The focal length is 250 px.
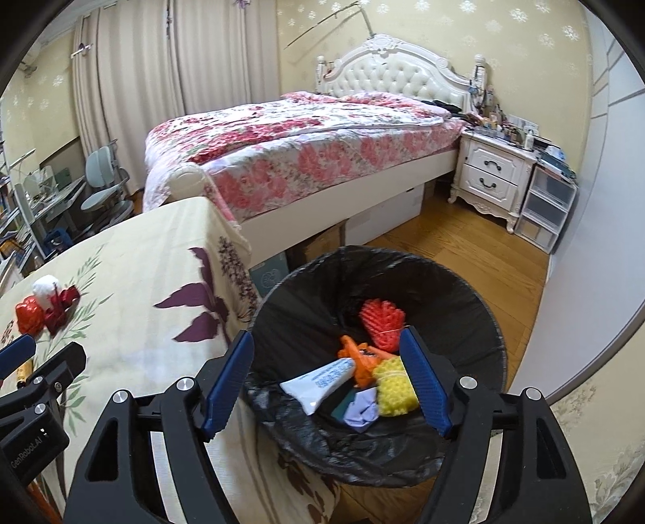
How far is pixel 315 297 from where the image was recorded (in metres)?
0.31

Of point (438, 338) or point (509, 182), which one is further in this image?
point (509, 182)

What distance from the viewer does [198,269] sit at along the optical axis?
0.690 feet

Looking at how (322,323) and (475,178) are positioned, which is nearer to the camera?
(322,323)

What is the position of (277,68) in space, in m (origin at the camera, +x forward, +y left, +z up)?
(2.335, 0.619, 2.585)

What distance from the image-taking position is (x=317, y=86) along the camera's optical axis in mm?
2328

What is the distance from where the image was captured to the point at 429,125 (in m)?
1.03

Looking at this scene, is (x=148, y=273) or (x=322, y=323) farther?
(x=322, y=323)

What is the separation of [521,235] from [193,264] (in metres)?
1.81

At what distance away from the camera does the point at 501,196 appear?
4.089 ft

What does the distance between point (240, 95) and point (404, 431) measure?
325.5 centimetres

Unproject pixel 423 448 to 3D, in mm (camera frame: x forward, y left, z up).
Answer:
(164, -86, -157)

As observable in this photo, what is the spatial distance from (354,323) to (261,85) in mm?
3232

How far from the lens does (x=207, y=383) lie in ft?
0.24

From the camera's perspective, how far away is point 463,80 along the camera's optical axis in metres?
1.24

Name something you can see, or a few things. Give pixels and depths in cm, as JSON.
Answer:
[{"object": "white tube", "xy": [318, 381], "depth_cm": 24.0}, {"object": "bin", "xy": [476, 306], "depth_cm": 24.8}]

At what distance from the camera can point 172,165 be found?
523mm

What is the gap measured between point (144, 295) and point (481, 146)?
1.72m
